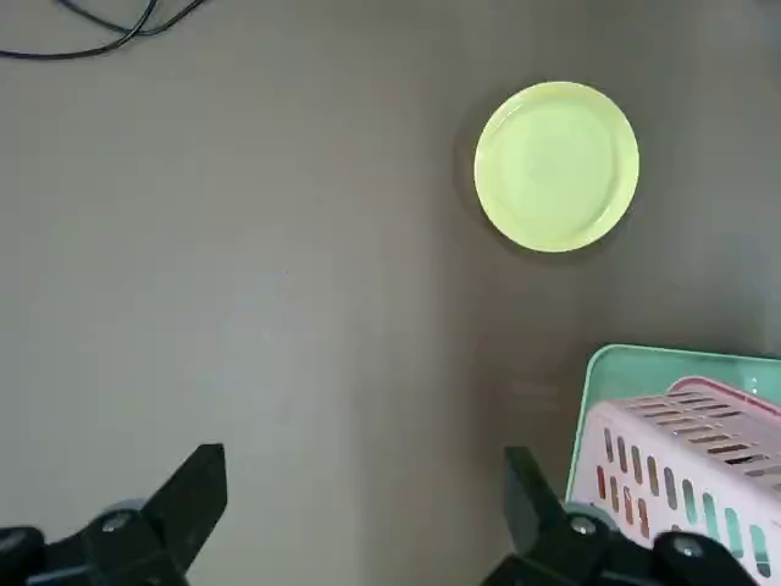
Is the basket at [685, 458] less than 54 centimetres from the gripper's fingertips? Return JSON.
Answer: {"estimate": true}
